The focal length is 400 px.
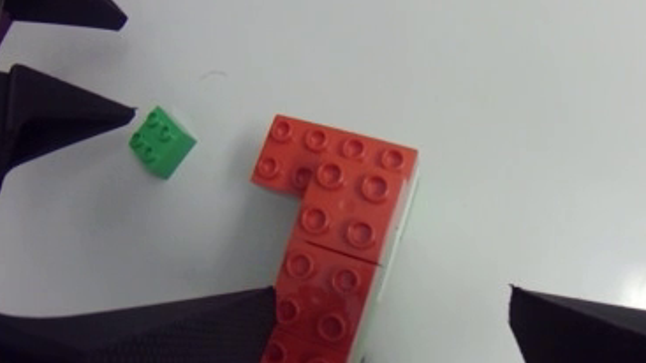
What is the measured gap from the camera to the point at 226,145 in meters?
0.240

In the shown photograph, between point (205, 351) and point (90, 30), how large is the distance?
0.350m

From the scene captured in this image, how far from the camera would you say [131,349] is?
55 millimetres

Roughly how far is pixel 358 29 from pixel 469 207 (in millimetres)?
129

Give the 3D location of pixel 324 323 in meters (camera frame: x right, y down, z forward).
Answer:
(0.000, 0.046, 0.125)

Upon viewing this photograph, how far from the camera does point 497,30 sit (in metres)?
0.218

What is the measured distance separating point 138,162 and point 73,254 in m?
0.089

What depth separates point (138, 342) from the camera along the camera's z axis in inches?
2.25

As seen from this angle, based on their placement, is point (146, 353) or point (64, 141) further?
point (64, 141)

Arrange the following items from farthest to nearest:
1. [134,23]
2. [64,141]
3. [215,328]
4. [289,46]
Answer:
[134,23] > [289,46] > [64,141] > [215,328]

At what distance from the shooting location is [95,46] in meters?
0.301

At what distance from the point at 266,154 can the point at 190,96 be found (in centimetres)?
11.9

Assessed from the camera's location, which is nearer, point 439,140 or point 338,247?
point 338,247

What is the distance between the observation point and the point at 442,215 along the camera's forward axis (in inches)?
7.86

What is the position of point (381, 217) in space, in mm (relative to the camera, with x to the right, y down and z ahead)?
(19, 12, 132)

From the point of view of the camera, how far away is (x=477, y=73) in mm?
214

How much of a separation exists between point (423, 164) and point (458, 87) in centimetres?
5.1

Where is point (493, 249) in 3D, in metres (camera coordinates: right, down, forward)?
(0.086, 0.035, 0.189)

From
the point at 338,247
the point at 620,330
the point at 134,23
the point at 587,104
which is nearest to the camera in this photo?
the point at 620,330

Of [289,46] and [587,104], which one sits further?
[289,46]

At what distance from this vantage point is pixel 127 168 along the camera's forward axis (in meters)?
0.256

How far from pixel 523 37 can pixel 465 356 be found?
0.621 feet

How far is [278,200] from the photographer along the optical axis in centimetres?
22.3
